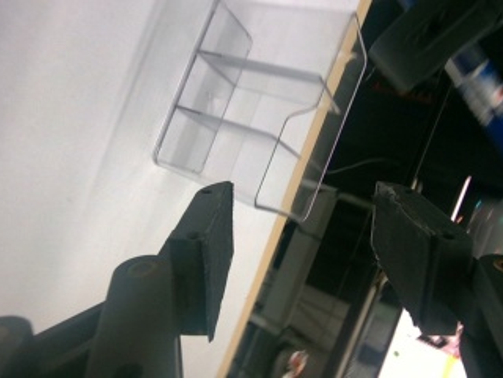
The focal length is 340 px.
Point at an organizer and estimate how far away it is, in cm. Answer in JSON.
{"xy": [274, 73], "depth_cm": 20.7}
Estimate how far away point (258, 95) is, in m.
0.209
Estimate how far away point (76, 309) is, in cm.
22.3
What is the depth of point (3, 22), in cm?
14.0
